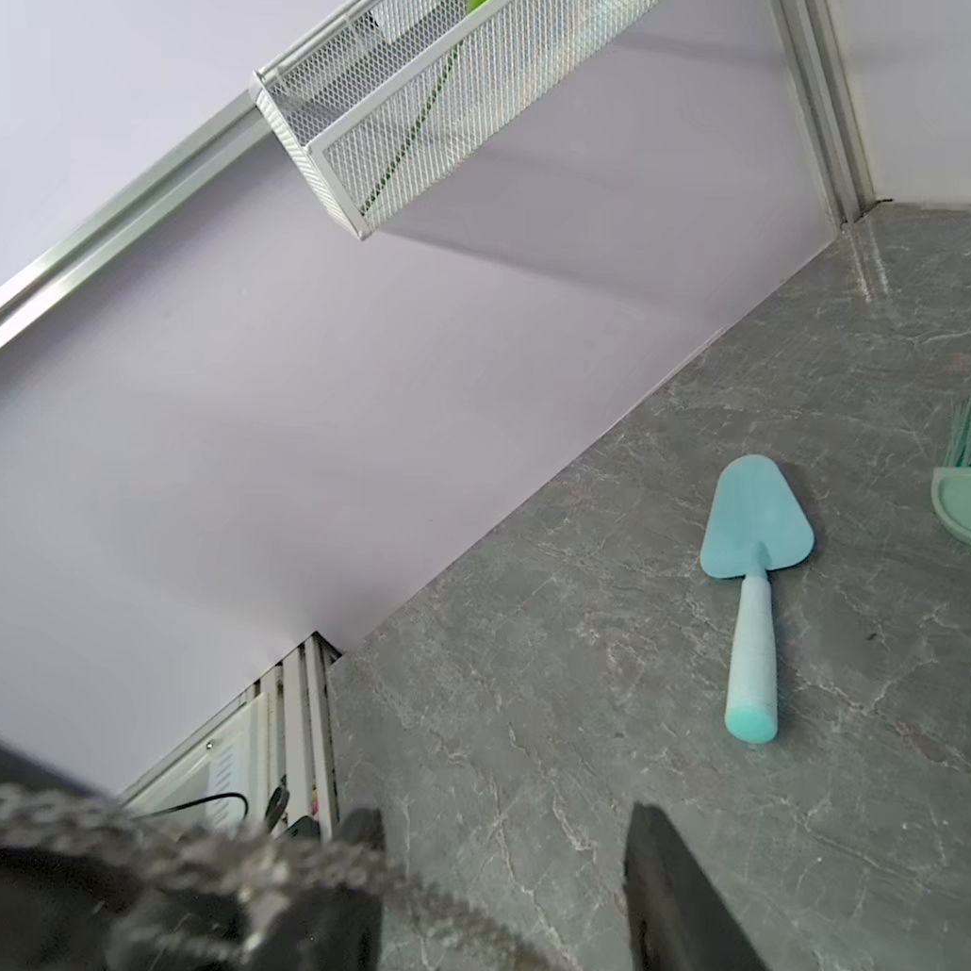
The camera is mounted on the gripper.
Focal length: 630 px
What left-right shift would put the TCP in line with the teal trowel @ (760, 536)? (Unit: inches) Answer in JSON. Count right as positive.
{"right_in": 6.8}
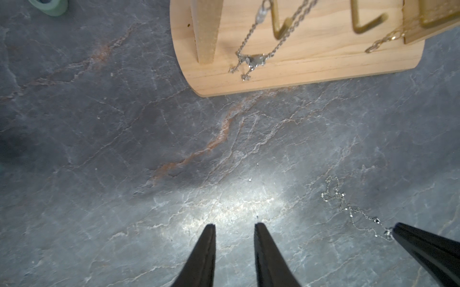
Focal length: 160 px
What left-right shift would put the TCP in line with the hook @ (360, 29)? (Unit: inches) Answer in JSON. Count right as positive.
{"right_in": 4.9}
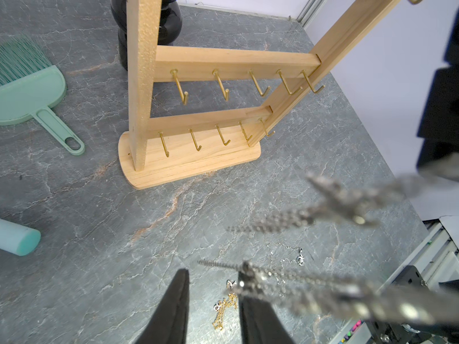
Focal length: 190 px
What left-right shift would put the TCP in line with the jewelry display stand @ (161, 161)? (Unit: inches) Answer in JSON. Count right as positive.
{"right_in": -3.0}
